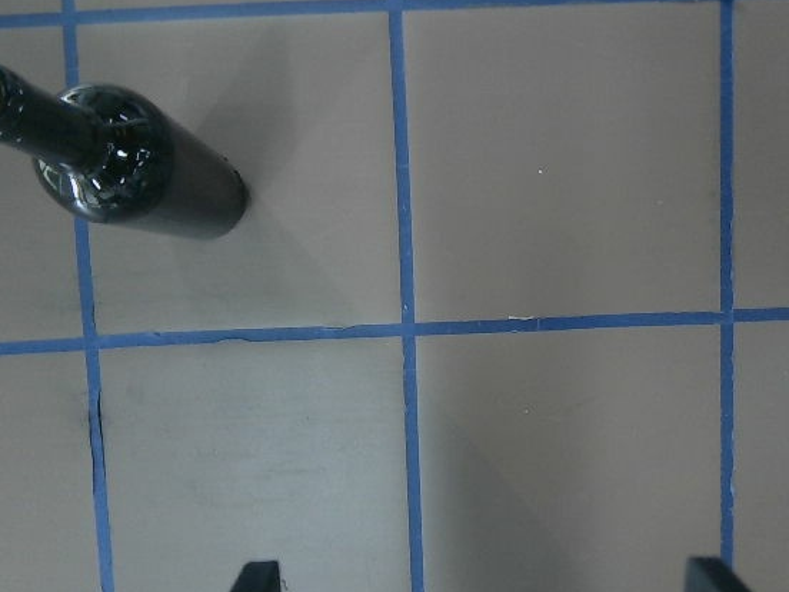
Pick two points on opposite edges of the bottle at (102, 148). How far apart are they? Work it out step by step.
True size ≈ 6.8 cm
Opposite edges: (89, 219), (115, 86)
Size in the image = sqrt((115 - 89)^2 + (219 - 86)^2) = 136 px
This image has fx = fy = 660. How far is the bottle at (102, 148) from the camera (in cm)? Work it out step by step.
Distance from the camera = focal length * true size / size in the image = 660 * 6.8 / 136 = 33.0 cm
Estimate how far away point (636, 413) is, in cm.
50.1
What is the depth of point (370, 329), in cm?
49.8
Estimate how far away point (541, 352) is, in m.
0.498
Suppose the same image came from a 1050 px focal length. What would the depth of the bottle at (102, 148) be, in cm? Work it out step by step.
Distance from the camera = focal length * true size / size in the image = 1050 * 6.8 / 136 = 52.5 cm
